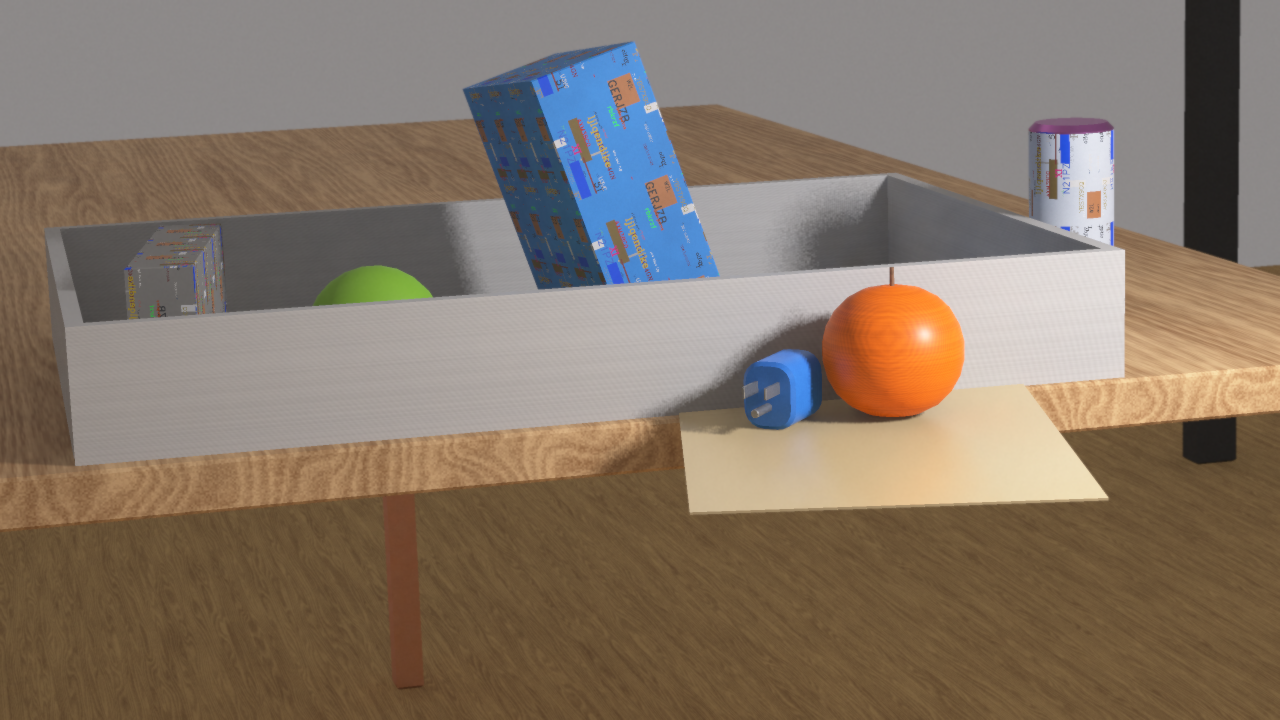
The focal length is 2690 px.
Tell me the distance from the viewpoint to the charger seen at [782, 389]. Answer in meters. Format: JSON Answer: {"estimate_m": 1.44}
Find the distance between the box seen at [590, 171] and the camera. Answer in meters. Format: JSON Answer: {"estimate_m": 1.53}
Where along the depth axis is point [626, 327], counting from the camera (meters)? Format: JSON Answer: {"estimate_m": 1.49}
How much distance lies between the charger seen at [782, 389] and the box seen at [590, 171], point to point (meters)? Format: JSON Answer: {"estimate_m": 0.18}
Depth to point [685, 334], please. Answer in meters. Format: JSON Answer: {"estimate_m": 1.50}
Check which of point [801, 375] and point [860, 637] is farther from the camera. Format: JSON Answer: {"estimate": "point [860, 637]"}
Please report the distance between the lens and point [106, 410]. Answer in meters. Format: JSON Answer: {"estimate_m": 1.43}
Any idea how far point [801, 375] is from point [1119, 431] (meters)? Format: JSON Answer: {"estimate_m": 3.62}
